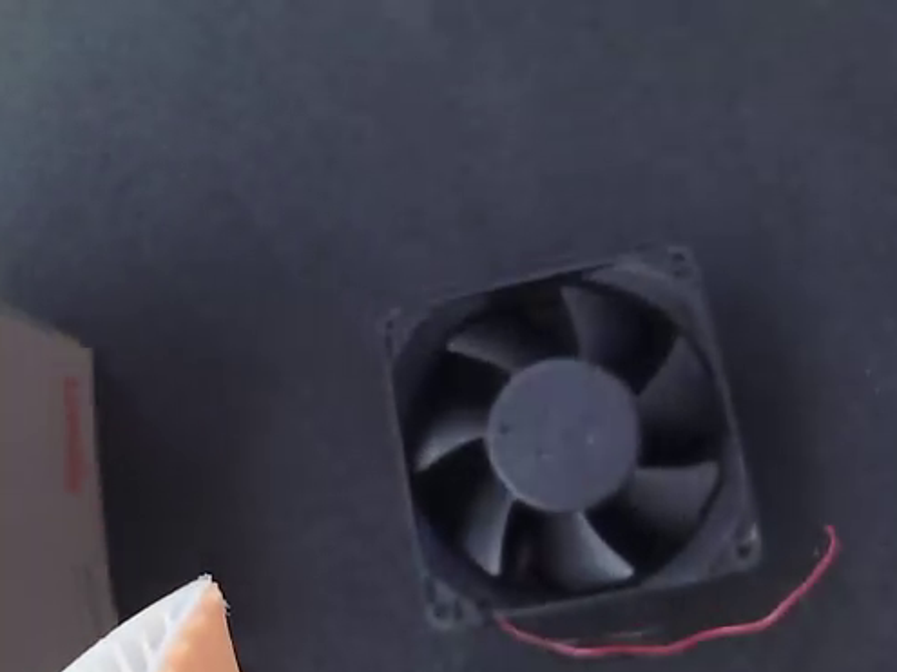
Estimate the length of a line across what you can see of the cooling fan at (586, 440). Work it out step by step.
Real size ~ 9.2 cm
Edges: (406, 479), (730, 409)
Size in the image = sqrt((730 - 406)**2 + (479 - 409)**2) = 331 px
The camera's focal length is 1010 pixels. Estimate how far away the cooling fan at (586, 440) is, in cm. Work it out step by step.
Depth = focal length * real size / size in the image = 1010 * 9.2 / 331 = 28.1 cm
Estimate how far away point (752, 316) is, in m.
0.306
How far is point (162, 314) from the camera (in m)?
0.322
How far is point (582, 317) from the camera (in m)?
0.277
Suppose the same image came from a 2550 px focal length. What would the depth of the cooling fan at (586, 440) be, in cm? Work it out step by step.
Depth = focal length * real size / size in the image = 2550 * 9.2 / 331 = 70.9 cm
